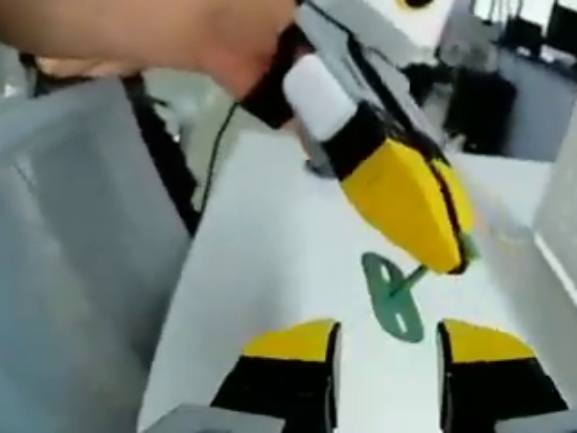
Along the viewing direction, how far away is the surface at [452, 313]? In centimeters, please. 31.1 centimeters
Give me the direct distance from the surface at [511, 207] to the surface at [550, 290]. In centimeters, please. 16.7 centimeters
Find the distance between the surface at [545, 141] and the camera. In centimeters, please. 180.8 centimeters
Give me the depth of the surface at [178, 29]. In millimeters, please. 204 millimeters
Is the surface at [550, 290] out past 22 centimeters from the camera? yes
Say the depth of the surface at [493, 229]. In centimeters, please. 41.7 centimeters
